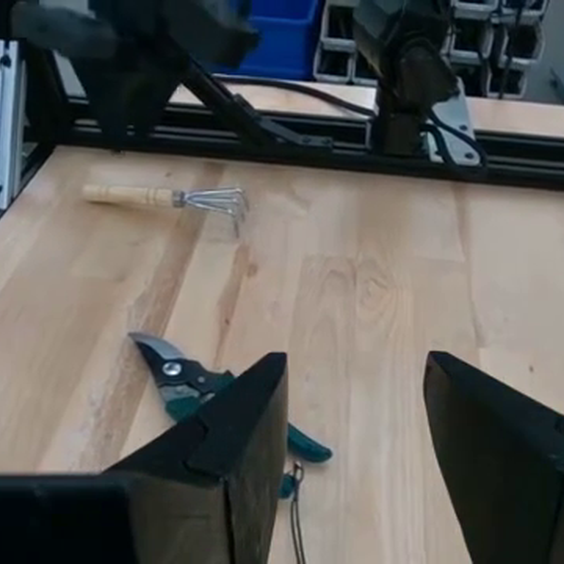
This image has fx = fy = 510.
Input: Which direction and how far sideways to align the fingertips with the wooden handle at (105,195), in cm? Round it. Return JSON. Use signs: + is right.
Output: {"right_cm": -20}
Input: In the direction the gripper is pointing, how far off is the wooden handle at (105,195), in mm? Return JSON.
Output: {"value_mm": 378}
